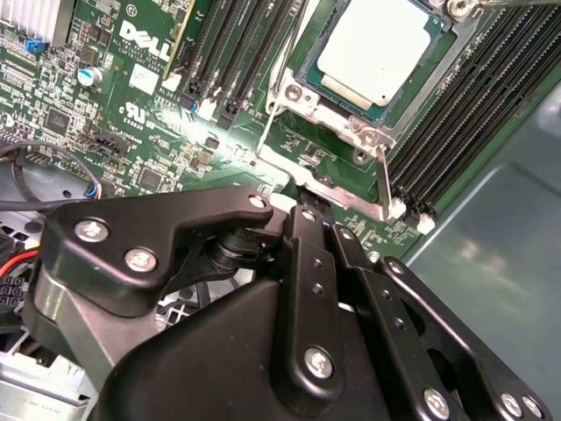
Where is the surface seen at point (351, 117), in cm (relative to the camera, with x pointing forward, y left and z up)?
(18.3, -3.8, 4.8)

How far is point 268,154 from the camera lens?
0.636 feet

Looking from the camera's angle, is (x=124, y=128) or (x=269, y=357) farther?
(x=124, y=128)

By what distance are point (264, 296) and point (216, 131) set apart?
130mm

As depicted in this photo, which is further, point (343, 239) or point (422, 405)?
point (343, 239)

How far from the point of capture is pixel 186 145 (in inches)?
7.77

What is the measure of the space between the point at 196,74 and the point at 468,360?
0.163 m

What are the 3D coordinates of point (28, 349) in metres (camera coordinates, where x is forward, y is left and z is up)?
(0.180, 0.132, -0.074)

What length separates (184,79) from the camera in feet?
0.556

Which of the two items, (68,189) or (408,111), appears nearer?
(408,111)

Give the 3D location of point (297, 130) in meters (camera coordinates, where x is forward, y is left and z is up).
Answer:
(0.191, -0.010, 0.042)

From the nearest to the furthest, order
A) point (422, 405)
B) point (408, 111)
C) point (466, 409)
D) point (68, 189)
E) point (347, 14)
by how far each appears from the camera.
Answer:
point (422, 405) < point (466, 409) < point (347, 14) < point (408, 111) < point (68, 189)

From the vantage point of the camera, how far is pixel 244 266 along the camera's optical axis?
11.8 cm

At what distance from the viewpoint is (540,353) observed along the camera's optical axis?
12.7cm

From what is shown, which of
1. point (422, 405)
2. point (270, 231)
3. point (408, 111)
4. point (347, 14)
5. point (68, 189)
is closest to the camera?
point (422, 405)

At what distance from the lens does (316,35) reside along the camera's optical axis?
0.166m

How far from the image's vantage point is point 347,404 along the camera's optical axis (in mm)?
66

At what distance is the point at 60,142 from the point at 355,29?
0.173 metres

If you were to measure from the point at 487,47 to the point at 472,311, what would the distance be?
12.7 centimetres

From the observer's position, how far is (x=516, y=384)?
0.298 ft

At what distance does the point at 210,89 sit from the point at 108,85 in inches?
2.26

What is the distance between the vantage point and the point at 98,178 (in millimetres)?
209

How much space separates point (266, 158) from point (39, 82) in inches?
5.05
